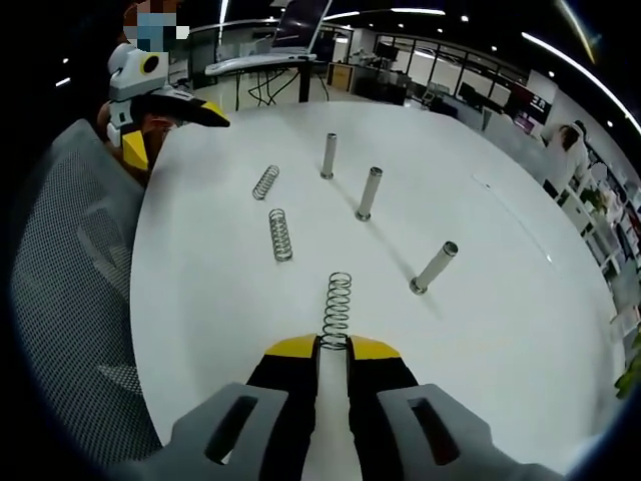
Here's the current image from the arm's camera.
What distance separates the spot at pixel (473, 246) from the spot at pixel (283, 109) (millimetres)? A rough figure will do. 508 mm
Which sits further from the lens, the spot at pixel (484, 219) or the spot at pixel (283, 109)? the spot at pixel (283, 109)
Next, the distance between the spot at pixel (174, 252) and the spot at pixel (166, 253). I need it in millimetres. A rough figure will do. 11 mm
Checking: how far is the spot at pixel (215, 236) from my camera right now (millimetres)? A rough figure will do. 186 mm
How far back from the lens is the spot at pixel (166, 253) (millimetres)? A rough figure will do. 166 mm
